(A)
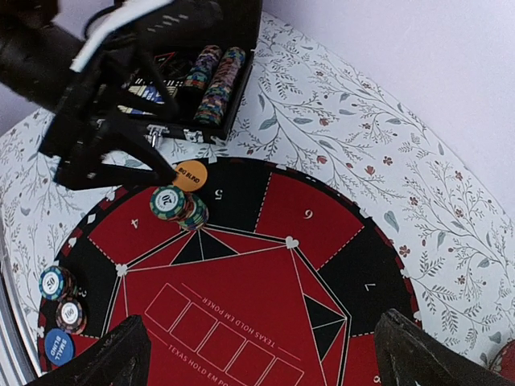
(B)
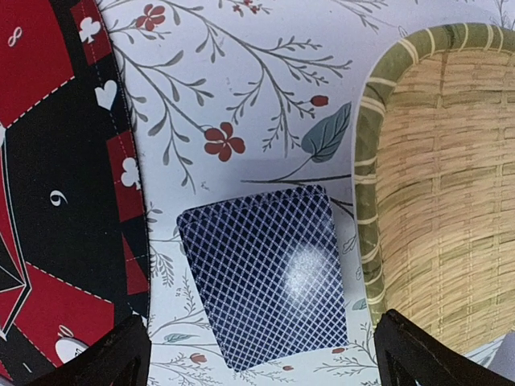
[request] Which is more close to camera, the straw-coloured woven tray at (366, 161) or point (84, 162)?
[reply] The straw-coloured woven tray at (366, 161).
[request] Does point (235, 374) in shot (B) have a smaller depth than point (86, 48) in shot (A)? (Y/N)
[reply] N.
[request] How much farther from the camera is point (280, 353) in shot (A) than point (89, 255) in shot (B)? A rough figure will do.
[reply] 12 cm.
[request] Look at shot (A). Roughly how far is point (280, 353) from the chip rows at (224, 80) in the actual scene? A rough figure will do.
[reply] 37 cm.
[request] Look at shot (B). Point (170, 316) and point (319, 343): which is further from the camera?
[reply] Point (170, 316).
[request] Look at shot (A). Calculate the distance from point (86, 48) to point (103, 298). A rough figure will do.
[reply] 27 cm.
